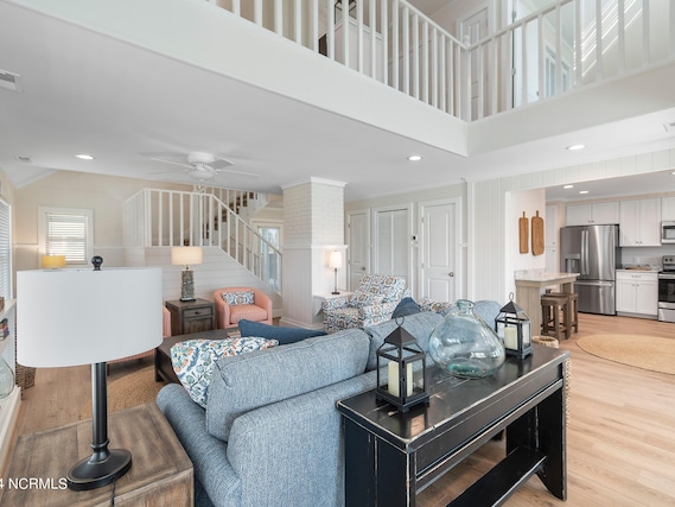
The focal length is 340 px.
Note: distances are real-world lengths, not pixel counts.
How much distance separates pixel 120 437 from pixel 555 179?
4.80 m

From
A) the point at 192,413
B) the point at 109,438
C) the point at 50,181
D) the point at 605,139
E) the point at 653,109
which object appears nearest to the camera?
the point at 109,438

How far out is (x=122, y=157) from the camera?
12.7ft

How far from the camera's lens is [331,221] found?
209 inches

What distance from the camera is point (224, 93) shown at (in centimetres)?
230

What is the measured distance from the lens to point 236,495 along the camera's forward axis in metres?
1.13

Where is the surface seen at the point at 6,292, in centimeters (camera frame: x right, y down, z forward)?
(-432, 51, 443)

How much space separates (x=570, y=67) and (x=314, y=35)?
496 centimetres

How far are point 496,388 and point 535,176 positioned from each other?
3.80 metres

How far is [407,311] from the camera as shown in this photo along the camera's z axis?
2.75 metres

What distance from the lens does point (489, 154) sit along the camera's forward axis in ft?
12.1

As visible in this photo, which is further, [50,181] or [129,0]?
[50,181]

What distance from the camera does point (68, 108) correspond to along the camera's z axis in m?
2.54

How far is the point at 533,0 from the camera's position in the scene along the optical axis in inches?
188

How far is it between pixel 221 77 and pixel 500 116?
2.75 metres

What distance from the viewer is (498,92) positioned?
14.3ft

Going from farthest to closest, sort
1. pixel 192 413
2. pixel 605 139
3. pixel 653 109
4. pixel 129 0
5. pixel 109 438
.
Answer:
1. pixel 605 139
2. pixel 653 109
3. pixel 129 0
4. pixel 192 413
5. pixel 109 438

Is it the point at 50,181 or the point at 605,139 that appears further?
the point at 50,181

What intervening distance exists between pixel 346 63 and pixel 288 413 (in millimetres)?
2553

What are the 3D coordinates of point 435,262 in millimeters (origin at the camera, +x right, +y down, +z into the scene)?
(1614, 155, 5485)

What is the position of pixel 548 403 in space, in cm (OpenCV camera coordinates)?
(118, 84, 187)

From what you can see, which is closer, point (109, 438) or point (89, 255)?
point (109, 438)

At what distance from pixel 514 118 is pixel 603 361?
2.92 meters
